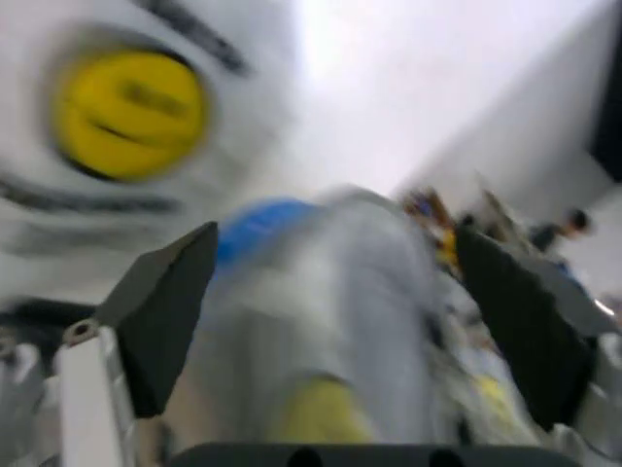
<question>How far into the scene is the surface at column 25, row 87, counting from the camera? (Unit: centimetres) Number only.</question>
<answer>23.2</answer>
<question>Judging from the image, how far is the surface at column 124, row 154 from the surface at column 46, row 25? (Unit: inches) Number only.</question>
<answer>3.3</answer>
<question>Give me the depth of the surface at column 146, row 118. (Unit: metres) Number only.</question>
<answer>0.266</answer>
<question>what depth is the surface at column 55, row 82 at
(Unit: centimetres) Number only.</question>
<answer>23.3</answer>
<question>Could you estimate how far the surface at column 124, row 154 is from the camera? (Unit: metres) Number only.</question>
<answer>0.278</answer>
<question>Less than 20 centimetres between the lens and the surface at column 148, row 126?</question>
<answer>No</answer>
